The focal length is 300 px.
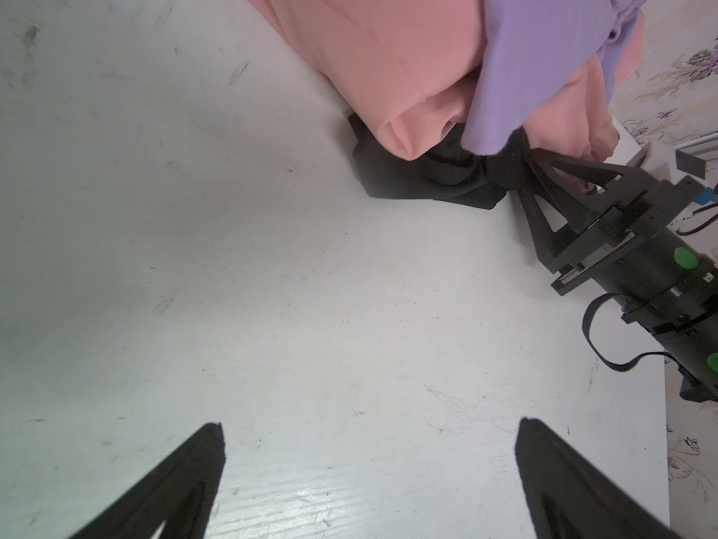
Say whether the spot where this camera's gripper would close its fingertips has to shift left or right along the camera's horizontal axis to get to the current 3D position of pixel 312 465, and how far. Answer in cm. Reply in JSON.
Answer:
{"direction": "left", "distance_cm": 3.0}

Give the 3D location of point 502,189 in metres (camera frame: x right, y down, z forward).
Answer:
(0.128, -0.066, 0.261)

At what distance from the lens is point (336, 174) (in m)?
0.194

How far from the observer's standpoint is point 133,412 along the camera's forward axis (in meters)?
0.137

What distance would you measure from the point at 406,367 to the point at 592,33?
24.5 centimetres

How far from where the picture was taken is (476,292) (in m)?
0.257

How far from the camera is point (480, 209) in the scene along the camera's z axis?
0.875 feet

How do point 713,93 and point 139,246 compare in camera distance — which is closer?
point 139,246

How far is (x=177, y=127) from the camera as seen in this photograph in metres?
0.151

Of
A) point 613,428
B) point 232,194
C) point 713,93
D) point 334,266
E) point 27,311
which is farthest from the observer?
point 713,93

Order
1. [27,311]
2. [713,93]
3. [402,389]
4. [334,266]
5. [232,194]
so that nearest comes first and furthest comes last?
[27,311], [232,194], [334,266], [402,389], [713,93]

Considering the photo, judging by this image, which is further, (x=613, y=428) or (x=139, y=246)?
(x=613, y=428)

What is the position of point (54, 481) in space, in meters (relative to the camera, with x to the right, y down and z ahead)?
(-0.117, 0.076, 0.124)

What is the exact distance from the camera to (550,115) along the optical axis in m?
0.230

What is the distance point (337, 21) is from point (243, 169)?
0.266 ft

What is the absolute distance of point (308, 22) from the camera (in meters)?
0.146

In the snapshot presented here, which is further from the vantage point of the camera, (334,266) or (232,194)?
(334,266)

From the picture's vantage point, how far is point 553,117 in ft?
0.760

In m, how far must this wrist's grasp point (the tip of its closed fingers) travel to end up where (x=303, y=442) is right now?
0.095

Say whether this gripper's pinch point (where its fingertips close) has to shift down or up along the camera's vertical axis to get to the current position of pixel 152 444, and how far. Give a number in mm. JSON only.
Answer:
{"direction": "down", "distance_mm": 23}

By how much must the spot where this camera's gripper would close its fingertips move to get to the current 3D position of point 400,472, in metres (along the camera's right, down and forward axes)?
(0.025, 0.079, 0.112)

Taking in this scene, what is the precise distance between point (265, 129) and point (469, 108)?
11.4cm

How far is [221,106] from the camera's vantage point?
6.35 inches

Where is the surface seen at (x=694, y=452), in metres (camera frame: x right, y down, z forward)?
(0.610, 0.309, 0.522)

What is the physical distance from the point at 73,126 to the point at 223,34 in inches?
3.29

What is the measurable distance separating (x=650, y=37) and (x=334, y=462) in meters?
0.602

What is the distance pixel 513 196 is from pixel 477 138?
157 millimetres
